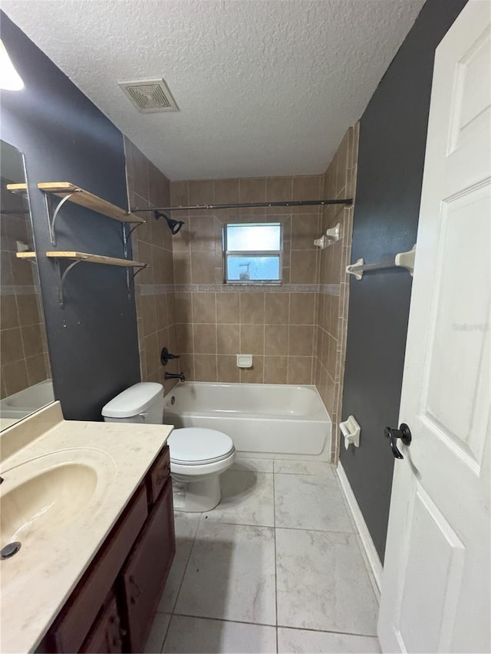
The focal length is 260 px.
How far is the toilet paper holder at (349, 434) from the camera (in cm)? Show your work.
Edges: (349, 416), (357, 447)
True span ≈ 20.4 cm
Span in pixels = √((357 - 349)² + (447 - 416)²) = 32 px
Depth = focal length × true span / span in pixels = 260 × 20.4 / 32 = 165.8 cm
